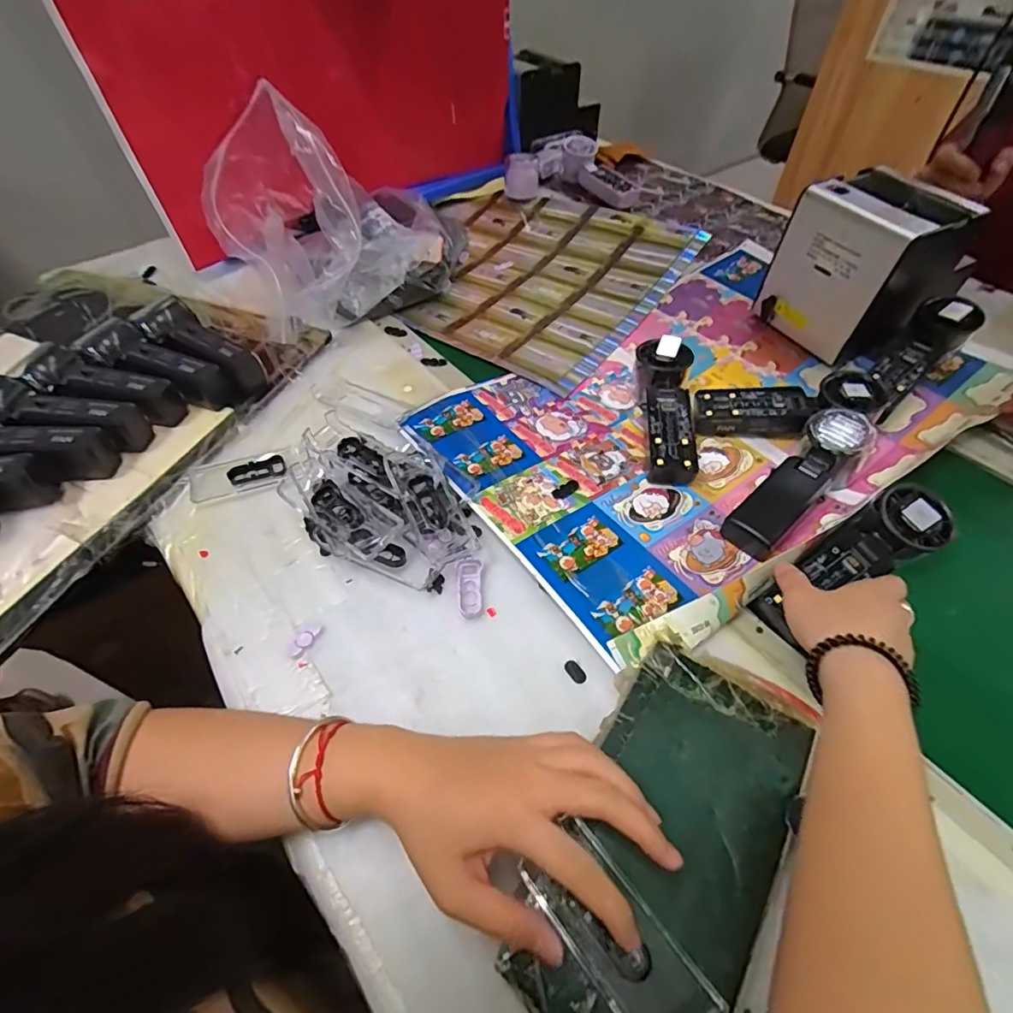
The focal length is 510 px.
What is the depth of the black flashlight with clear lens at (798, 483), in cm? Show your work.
Opposite edges: (858, 412), (741, 551)
True size: about 16.0 cm
Apparent size = sqrt((858 - 741)^2 + (551 - 412)^2) = 182 px
Depth = focal length * true size / apparent size = 510 * 16.0 / 182 = 44.8 cm
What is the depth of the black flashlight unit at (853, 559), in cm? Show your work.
Opposite edges: (767, 627), (938, 498)
True size: about 16.9 cm
Apparent size = sqrt((938 - 767)^2 + (627 - 498)^2) = 214 px
Depth = focal length * true size / apparent size = 510 * 16.9 / 214 = 40.3 cm
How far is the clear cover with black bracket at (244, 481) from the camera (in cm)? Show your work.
Opposite edges: (188, 488), (288, 467)
True size: about 9.3 cm
Apparent size = sqrt((288 - 188)^2 + (488 - 467)^2) = 102 px
Depth = focal length * true size / apparent size = 510 * 9.3 / 102 = 46.5 cm
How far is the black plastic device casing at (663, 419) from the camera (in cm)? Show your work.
Opposite edges: (665, 335), (672, 485)
True size: about 14.7 cm
Apparent size = sqrt((672 - 665)^2 + (485 - 335)^2) = 150 px
Depth = focal length * true size / apparent size = 510 * 14.7 / 150 = 50.0 cm
